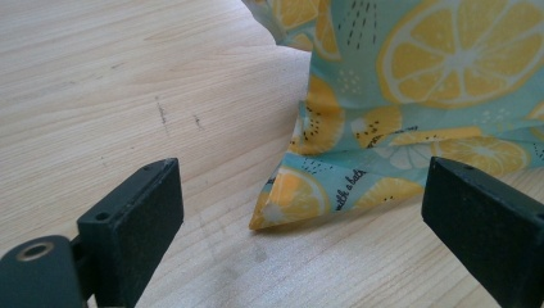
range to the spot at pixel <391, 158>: 0.155 m.
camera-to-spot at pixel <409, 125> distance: 0.154 m.
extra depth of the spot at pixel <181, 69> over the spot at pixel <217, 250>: 0.084 m.
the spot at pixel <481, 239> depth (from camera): 0.072 m.
